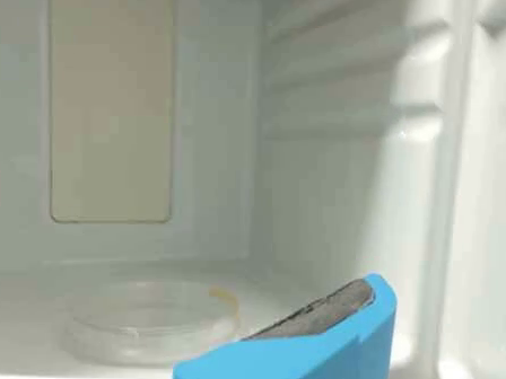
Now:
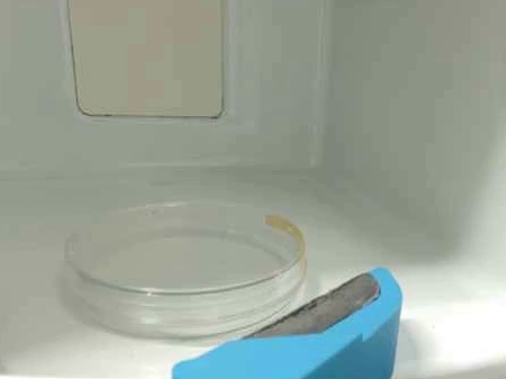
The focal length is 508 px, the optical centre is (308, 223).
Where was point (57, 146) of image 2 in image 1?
[29, 248]
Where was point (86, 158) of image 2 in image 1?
[54, 257]
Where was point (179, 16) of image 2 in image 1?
[136, 146]
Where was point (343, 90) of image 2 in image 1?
[265, 198]
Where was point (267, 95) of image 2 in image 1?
[205, 203]
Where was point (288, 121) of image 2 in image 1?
[222, 222]
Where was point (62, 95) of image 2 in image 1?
[38, 207]
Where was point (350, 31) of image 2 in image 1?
[268, 156]
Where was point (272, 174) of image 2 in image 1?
[211, 264]
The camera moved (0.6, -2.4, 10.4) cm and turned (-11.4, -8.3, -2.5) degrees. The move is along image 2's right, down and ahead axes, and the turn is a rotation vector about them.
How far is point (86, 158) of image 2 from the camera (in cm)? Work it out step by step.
Match in image 1: (54, 257)
Lens distortion: small
Without the rotation = (54, 257) rotated by (11.4, 8.3, 2.5) degrees = (140, 147)
Disparity in x = 140 - 86 = 54 px
Pixels from centre = 140 - 308 = -168 px
Depth = (focal length * move right - pixels from centre * move ahead) / disparity = (508 * 0.6 - (-168) * 10.4) / 54 = (304.8 - (-1747.2)) / 54 = 2052 / 54 = 38.0 cm
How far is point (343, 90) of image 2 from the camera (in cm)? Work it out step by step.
Match in image 1: (265, 198)
Lens distortion: small
Without the rotation = (265, 198) rotated by (11.4, 8.3, 2.5) degrees = (342, 94)
Disparity in y = 94 - 90 = 4 px, too small to triangulate
Depth by eye ≈ 37.0 cm
